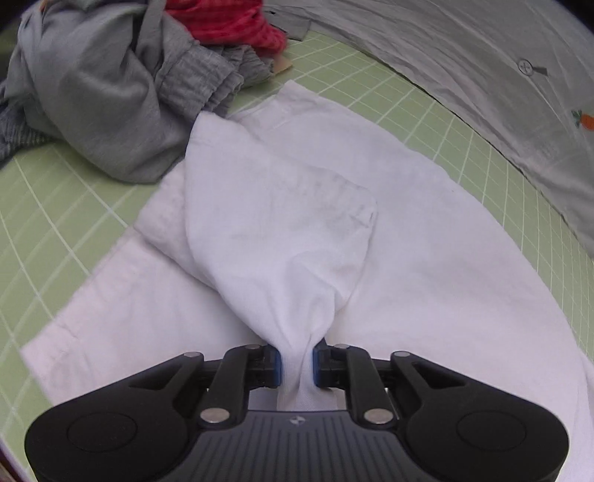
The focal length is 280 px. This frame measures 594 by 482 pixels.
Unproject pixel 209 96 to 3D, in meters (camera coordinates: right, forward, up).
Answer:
(-0.074, 0.188, 0.138)

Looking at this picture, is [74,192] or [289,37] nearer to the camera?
[74,192]

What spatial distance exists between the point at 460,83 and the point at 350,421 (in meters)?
0.497

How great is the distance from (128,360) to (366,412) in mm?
151

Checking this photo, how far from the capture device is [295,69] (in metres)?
0.302

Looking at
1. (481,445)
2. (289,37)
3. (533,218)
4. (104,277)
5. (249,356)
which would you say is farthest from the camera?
(289,37)

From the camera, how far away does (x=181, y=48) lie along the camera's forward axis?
15.3 cm

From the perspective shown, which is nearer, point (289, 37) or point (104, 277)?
point (104, 277)

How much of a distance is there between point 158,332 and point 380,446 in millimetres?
148

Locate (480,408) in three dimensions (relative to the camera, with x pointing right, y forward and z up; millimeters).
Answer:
(47, 53, -38)

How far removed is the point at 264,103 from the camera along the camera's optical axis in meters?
0.255

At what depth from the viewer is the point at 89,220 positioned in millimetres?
175

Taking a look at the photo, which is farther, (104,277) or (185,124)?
(185,124)

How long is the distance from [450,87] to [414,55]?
0.262ft

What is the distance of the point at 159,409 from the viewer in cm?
5.7

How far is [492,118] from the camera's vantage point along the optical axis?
0.327 m

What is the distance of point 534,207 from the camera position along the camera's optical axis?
0.307 meters

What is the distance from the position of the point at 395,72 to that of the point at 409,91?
0.058 m

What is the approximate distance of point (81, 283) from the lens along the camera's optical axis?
0.156m

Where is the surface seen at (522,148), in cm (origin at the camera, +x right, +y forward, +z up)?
(37.4, 32.3, 19.5)

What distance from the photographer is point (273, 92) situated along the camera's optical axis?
27.1 cm

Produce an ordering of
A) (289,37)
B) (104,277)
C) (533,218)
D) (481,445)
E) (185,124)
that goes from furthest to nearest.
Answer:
1. (289,37)
2. (533,218)
3. (185,124)
4. (104,277)
5. (481,445)

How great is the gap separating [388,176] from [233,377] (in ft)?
0.706
